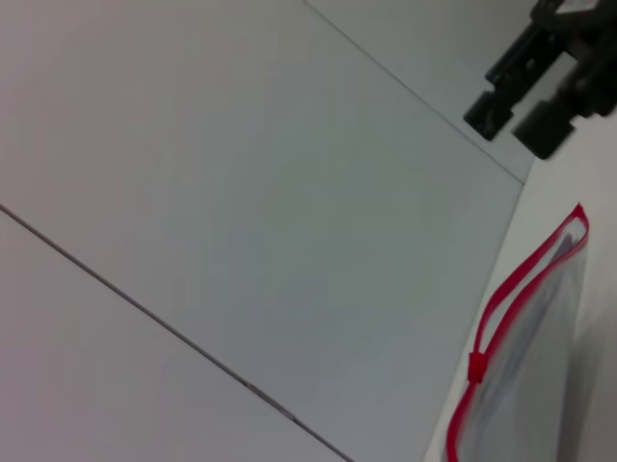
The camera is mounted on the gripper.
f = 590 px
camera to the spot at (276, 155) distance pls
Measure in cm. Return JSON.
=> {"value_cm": 54.6}
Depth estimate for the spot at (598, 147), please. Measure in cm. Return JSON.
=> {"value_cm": 61.2}
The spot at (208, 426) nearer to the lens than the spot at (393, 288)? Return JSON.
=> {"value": true}
